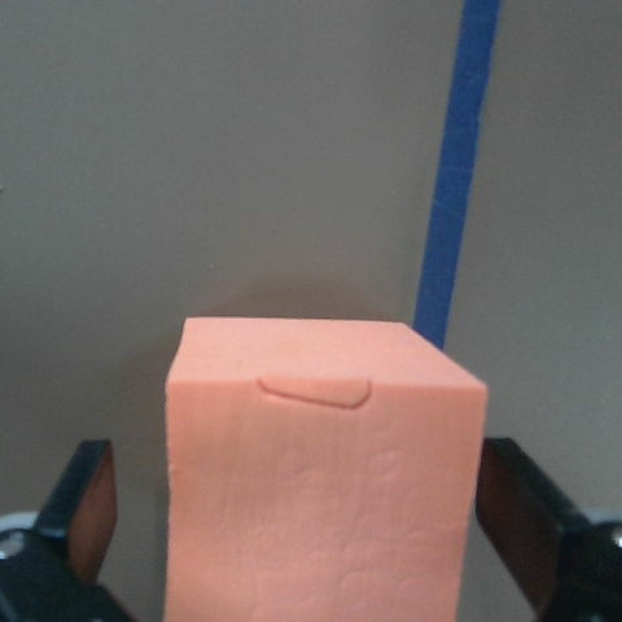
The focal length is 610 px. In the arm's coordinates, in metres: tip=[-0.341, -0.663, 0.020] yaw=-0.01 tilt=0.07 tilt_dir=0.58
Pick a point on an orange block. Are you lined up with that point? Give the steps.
Orange block: pixel (324, 437)
Going straight down, the gripper lands at: (294, 456)
Error right in the picture ≈ 0.002 m
Error up in the picture ≈ 0.022 m
Picture right, in the arm's axes = (cos(yaw), sin(yaw)) = (cos(-0.01), sin(-0.01)) = (1.000, -0.010)
Picture up, in the arm's axes = (-sin(yaw), cos(yaw)) = (0.010, 1.000)
Move = error right * picture right + error up * picture up = 0.002 * (1.000, -0.010) + 0.022 * (0.010, 1.000) = (0.002, 0.022) m
Goal = tip + move = (-0.341, -0.663) + (0.002, 0.022) = (-0.339, -0.641) m
Length of the move = sqrt(0.002^2 + 0.022^2) = 0.022 m
Lined up (within 0.02 m)? 0.022 >= 0.02, so no
